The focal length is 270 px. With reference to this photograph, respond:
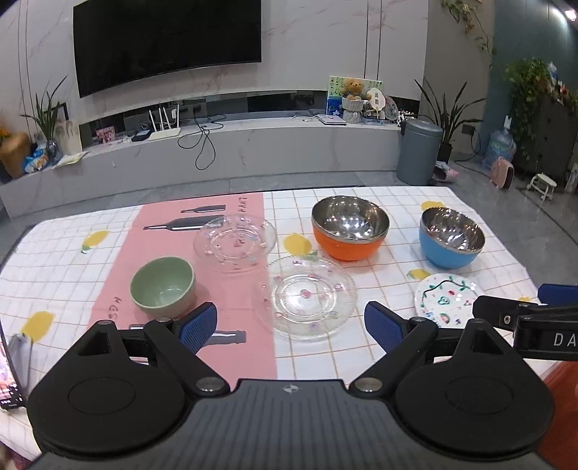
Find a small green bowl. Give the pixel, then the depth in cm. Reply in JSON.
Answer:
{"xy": [163, 286], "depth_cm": 36.1}

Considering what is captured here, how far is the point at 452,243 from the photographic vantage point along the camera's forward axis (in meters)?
0.42

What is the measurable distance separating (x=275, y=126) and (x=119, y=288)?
1.30m

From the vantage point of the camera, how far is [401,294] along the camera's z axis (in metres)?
0.38

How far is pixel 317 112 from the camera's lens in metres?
1.66

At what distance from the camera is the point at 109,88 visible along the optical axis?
1.17 meters

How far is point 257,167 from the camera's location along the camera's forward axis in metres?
1.54

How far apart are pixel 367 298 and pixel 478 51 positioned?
2353mm

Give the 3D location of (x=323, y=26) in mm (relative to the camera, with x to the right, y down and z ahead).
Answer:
(204, -1318, 1256)

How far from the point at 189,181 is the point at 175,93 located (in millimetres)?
588

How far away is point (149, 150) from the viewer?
133.3 cm

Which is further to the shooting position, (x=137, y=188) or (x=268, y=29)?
(x=137, y=188)

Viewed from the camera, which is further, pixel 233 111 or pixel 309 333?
pixel 233 111

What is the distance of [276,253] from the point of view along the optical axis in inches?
17.62

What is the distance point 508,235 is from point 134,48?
2.39 meters

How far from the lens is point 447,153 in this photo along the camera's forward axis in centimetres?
164.6

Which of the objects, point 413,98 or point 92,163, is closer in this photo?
point 92,163

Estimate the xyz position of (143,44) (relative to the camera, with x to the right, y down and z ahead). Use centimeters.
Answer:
(-83.6, -113.3, 106.1)
